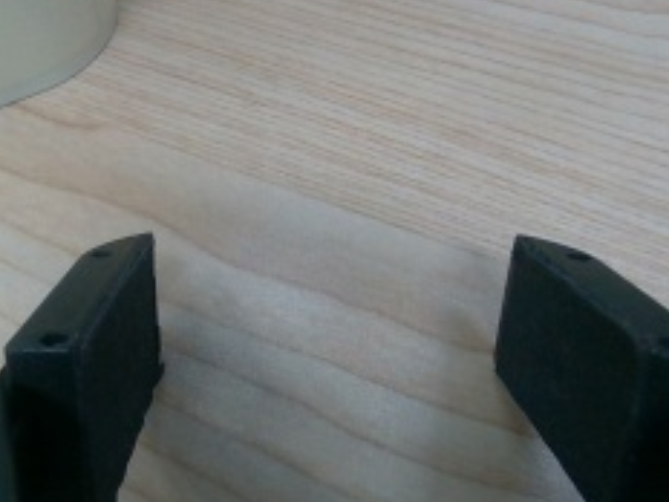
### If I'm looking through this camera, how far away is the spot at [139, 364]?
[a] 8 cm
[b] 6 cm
a

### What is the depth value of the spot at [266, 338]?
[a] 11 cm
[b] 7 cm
a

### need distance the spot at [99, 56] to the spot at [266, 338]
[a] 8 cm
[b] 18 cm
a

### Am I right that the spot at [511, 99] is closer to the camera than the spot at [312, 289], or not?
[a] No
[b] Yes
a

